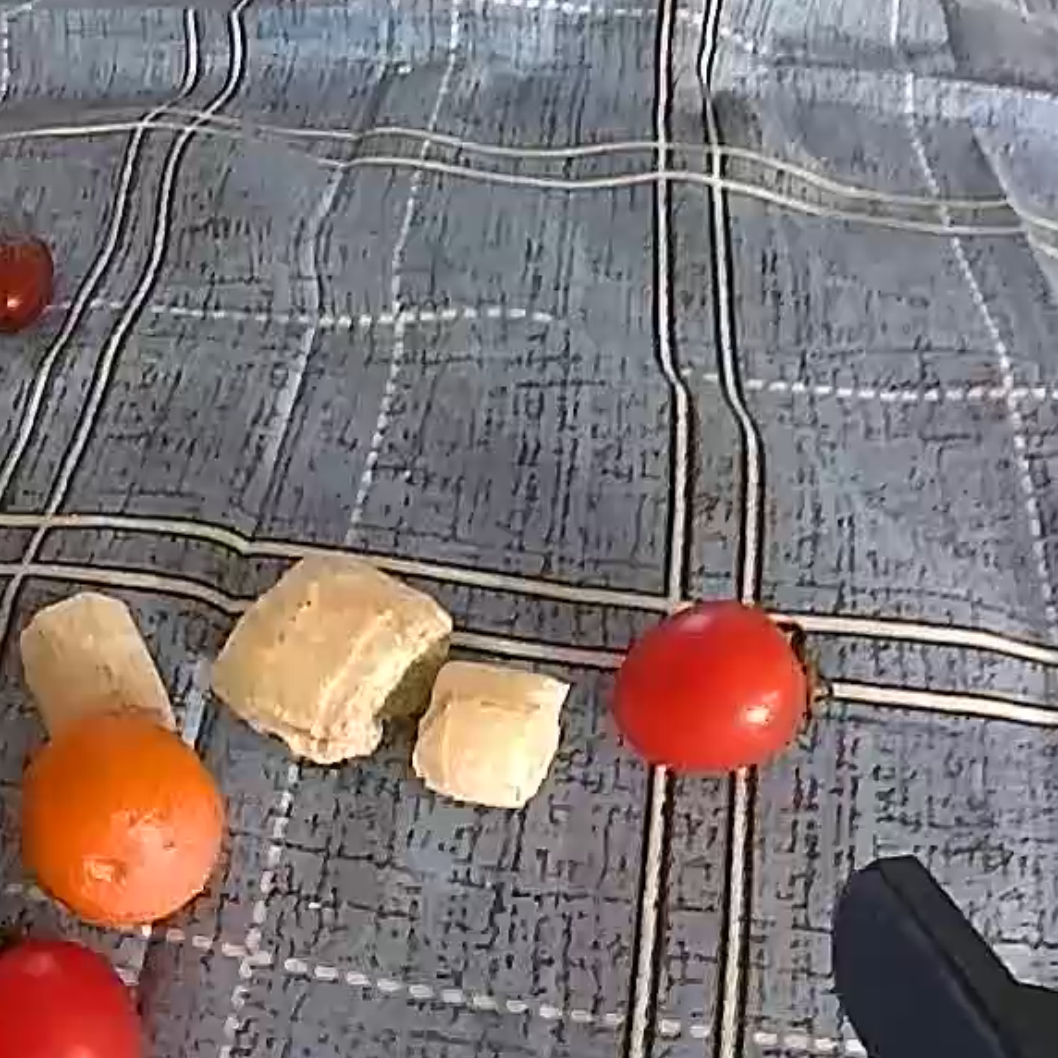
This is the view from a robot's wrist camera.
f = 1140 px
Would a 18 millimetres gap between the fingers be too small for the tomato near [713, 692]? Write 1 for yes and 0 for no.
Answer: 1
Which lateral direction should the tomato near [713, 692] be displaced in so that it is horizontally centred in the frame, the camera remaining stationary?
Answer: Left.
